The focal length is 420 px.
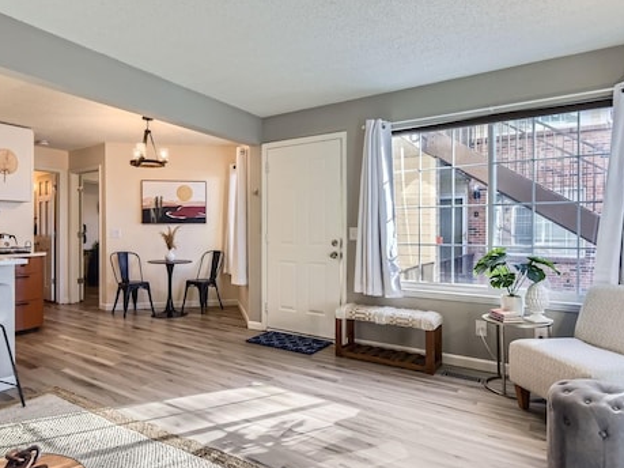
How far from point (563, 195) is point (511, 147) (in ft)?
1.86

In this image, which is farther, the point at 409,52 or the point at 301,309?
the point at 301,309

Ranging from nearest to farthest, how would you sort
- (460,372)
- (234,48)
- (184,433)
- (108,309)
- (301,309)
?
(184,433) < (234,48) < (460,372) < (301,309) < (108,309)

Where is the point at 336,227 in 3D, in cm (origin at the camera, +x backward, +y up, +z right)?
(-460, 7, 25)

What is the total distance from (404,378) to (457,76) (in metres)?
2.67

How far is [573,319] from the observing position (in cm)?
351

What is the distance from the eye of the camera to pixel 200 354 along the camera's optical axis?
4121mm

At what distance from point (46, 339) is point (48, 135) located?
116 inches

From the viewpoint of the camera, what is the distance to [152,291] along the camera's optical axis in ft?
21.3

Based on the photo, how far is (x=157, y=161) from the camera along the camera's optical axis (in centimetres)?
521

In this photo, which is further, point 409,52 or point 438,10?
point 409,52

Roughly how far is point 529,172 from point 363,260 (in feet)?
5.32

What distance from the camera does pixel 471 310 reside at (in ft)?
12.8

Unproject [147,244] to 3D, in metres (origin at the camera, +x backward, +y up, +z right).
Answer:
(-6.48, -0.16, -2.63)

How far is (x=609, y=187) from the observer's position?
323 cm

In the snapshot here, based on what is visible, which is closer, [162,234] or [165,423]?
[165,423]

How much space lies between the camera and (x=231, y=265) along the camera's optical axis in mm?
6250

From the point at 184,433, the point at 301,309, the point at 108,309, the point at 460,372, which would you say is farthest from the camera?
the point at 108,309

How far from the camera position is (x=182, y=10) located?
8.27ft

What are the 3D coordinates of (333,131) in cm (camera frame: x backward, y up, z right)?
(-461, 111, 22)

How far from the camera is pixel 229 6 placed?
2.50m

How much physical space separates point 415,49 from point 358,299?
7.94 ft

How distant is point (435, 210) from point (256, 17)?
2.48m
